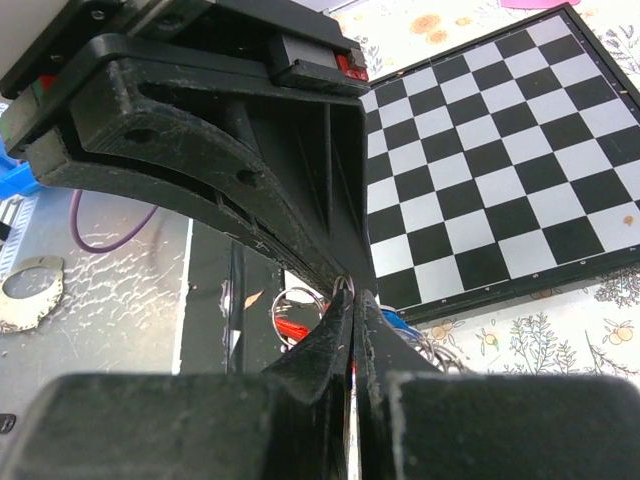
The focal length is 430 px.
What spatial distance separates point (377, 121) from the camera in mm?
481

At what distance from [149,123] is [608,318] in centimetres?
33.2

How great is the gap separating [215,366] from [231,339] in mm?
29

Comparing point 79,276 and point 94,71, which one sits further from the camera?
point 79,276

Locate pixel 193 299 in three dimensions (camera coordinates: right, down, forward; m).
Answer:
(-0.139, 0.066, 0.491)

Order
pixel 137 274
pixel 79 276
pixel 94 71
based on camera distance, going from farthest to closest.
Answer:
1. pixel 79 276
2. pixel 137 274
3. pixel 94 71

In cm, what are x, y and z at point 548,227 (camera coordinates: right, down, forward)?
(18.4, -1.0, 33.4)

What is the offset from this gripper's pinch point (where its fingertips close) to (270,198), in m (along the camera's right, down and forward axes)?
(-0.027, -0.033, -0.015)

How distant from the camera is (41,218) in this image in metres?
0.737

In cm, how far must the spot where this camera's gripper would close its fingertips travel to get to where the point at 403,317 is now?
21.4

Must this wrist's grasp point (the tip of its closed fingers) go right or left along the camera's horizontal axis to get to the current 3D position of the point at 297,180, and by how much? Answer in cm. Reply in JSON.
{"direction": "left", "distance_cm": 2.0}

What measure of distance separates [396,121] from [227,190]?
373 millimetres

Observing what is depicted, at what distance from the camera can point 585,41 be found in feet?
1.352

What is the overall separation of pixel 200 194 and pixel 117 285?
1.580ft

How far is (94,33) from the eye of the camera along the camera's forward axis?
0.104 meters

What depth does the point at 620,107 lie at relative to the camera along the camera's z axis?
358mm

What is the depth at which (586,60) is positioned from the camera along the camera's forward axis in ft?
1.312

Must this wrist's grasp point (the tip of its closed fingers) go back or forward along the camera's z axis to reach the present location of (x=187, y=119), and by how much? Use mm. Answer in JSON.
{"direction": "back", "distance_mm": 46}

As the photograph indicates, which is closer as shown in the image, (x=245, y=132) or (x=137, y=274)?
(x=245, y=132)

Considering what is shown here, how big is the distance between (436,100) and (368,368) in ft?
1.424

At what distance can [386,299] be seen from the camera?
14.41 inches

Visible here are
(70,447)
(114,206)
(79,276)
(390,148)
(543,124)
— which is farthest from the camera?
(114,206)

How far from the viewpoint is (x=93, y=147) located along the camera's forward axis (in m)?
0.104

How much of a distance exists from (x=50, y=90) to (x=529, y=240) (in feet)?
1.074

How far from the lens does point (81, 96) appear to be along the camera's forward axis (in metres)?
0.102

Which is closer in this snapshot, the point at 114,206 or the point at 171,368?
the point at 171,368

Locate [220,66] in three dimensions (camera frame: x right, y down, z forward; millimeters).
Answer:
(-26, -45, 115)
